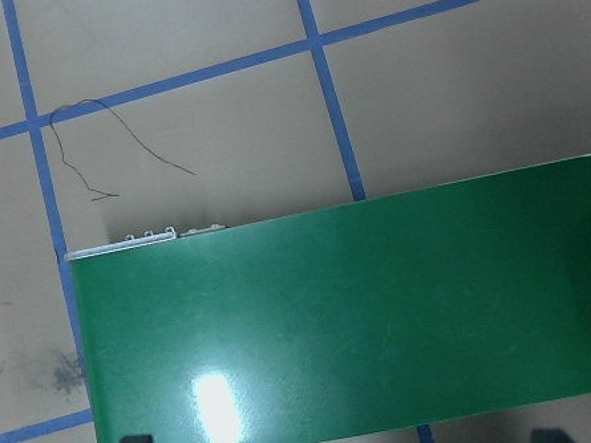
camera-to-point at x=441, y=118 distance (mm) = 483
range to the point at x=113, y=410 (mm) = 410
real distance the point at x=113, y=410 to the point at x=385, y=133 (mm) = 285
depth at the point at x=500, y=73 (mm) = 483
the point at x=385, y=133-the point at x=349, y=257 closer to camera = point at x=349, y=257
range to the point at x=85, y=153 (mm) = 501
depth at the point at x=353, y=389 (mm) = 402
